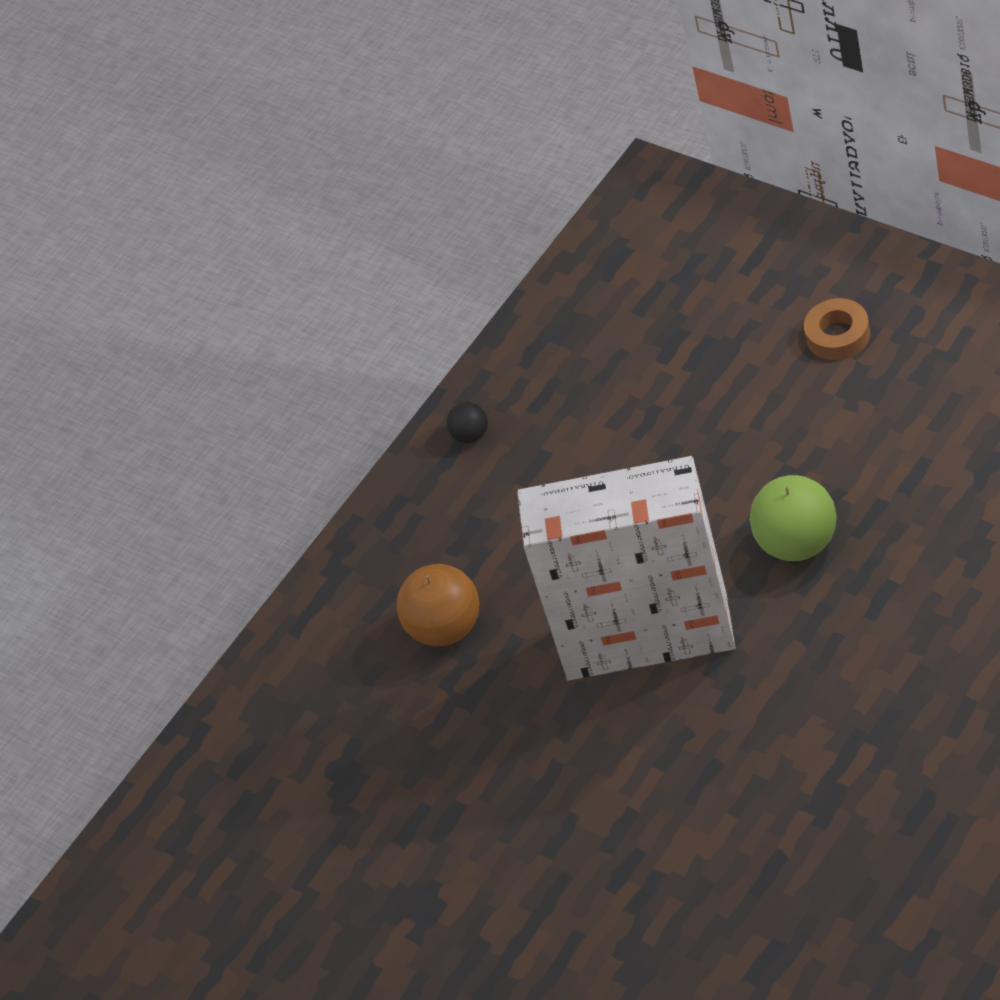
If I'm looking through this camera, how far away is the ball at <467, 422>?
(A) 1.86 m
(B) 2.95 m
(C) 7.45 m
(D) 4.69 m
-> (B) 2.95 m
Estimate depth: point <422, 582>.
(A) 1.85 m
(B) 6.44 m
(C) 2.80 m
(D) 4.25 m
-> (C) 2.80 m
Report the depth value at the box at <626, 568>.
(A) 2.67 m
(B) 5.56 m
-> (A) 2.67 m
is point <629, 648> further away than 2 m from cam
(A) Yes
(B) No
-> (A) Yes
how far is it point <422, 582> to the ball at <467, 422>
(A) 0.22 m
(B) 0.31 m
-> (A) 0.22 m
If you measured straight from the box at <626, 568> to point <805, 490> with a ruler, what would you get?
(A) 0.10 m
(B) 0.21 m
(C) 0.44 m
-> (B) 0.21 m
